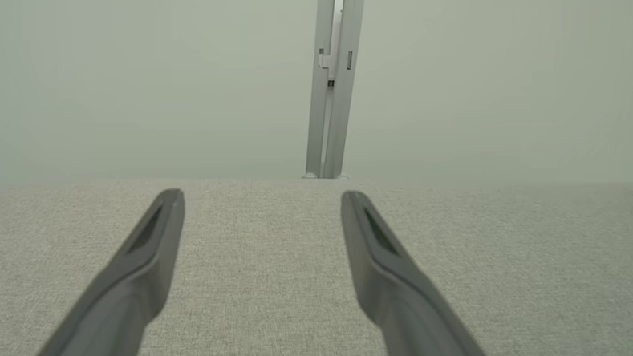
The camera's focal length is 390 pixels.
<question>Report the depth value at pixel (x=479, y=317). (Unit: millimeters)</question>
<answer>I'd say 314 mm.</answer>
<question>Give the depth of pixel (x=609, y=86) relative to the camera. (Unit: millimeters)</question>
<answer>Its depth is about 911 mm.</answer>
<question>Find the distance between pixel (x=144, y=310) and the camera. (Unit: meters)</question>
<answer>Its depth is about 0.073 m.</answer>
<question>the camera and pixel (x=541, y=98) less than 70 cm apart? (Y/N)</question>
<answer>N.</answer>
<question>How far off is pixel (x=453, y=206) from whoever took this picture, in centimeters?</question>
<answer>Looks like 48.5 cm.</answer>
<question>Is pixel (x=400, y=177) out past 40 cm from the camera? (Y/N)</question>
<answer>Y.</answer>
